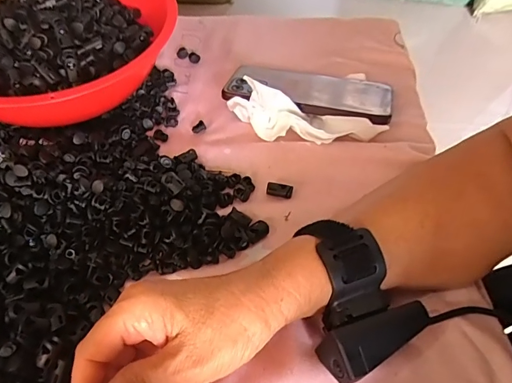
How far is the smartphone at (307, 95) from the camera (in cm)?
39.0
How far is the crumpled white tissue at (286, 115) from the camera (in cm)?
35.1
